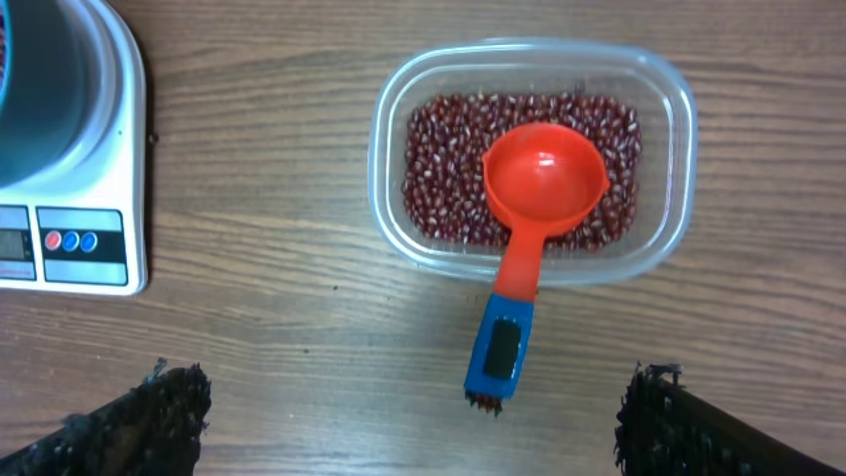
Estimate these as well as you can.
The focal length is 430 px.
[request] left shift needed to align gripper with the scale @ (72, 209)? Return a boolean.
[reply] true
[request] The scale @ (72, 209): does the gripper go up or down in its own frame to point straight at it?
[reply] down
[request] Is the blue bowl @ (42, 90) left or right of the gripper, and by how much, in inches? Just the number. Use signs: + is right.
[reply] -8.1
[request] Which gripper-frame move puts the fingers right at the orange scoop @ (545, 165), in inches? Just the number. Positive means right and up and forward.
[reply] 2.9, 0.2, 6.9
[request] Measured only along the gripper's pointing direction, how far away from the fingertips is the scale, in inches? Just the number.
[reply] 8.2
